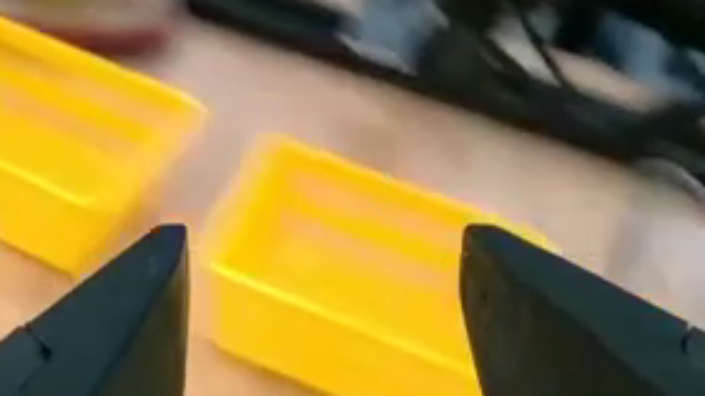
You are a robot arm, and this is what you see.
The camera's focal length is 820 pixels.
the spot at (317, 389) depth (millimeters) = 376
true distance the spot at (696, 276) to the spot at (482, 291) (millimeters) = 486
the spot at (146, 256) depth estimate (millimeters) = 94
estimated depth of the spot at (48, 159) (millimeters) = 438
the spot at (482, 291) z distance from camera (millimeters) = 103
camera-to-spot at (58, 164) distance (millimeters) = 438
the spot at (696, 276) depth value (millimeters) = 547
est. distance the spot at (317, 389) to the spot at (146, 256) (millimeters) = 293
